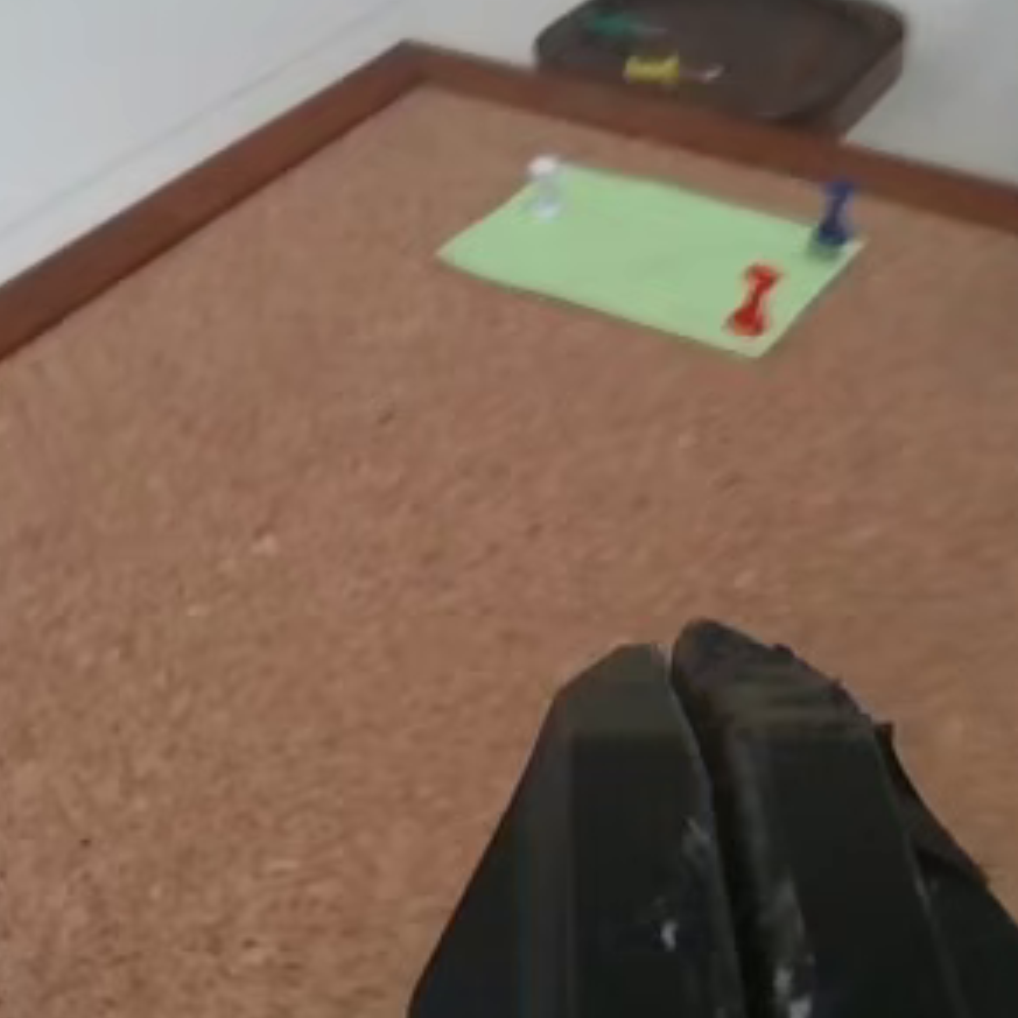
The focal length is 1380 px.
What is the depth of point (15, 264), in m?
0.31
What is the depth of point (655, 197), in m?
0.30
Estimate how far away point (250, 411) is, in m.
0.25
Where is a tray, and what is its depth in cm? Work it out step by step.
Pixel: (725, 47)
Edge pixels: (569, 11), (898, 77)
Apparent size = sqrt((898 - 569)^2 + (77 - 11)^2) = 336 px
Real size ≈ 9.2 cm
Distance = focal length * real size / apparent size = 1380 * 9.2 / 336 = 37.8 cm
